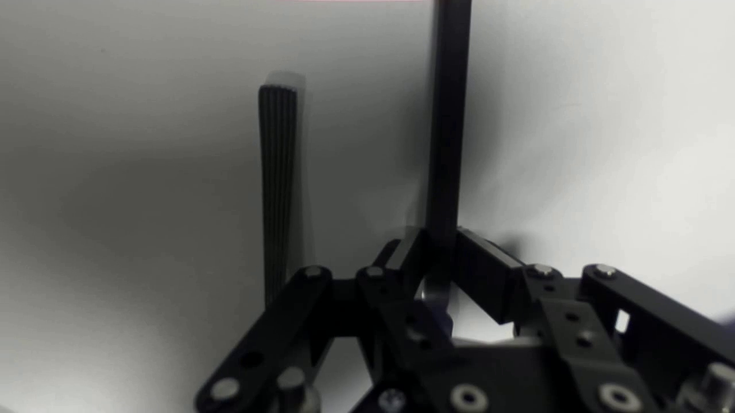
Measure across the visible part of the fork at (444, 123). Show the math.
Real size: about 1.2 cm
Endpoints: (431, 123), (463, 125)
Size in the image = sqrt((463 - 431)^2 + (125 - 123)^2) = 32 px
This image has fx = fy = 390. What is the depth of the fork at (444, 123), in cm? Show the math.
Depth = focal length * real size / size in the image = 390 * 1.2 / 32 = 14.6 cm
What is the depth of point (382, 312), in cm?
9.9
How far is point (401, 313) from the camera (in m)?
0.10
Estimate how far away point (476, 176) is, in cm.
15.6
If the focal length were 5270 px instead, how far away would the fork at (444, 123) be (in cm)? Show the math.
Depth = focal length * real size / size in the image = 5270 * 1.2 / 32 = 197.6 cm
